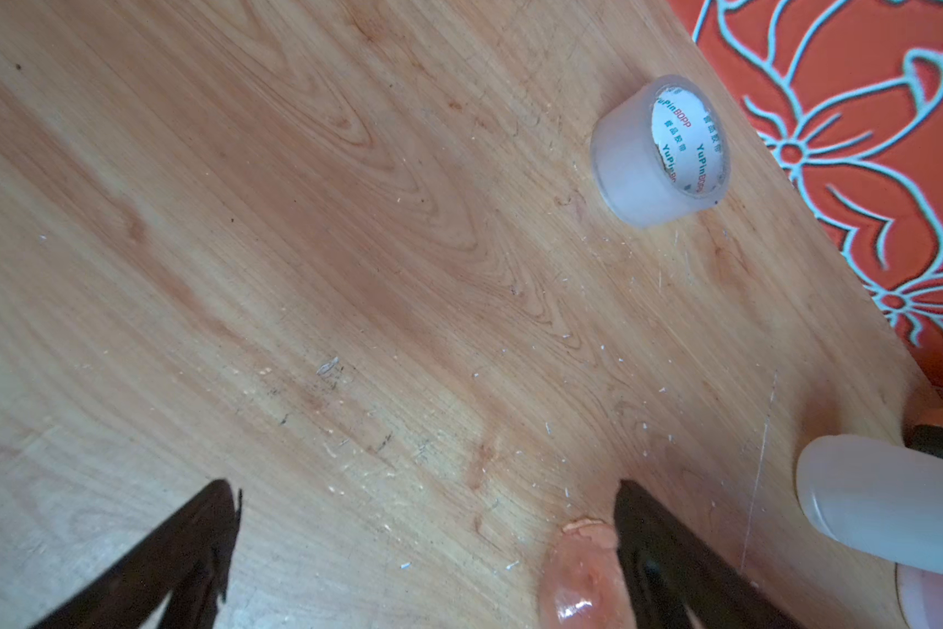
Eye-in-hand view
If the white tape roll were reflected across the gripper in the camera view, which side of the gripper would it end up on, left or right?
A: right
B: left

B

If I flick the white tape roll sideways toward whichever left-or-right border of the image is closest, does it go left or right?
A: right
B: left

A

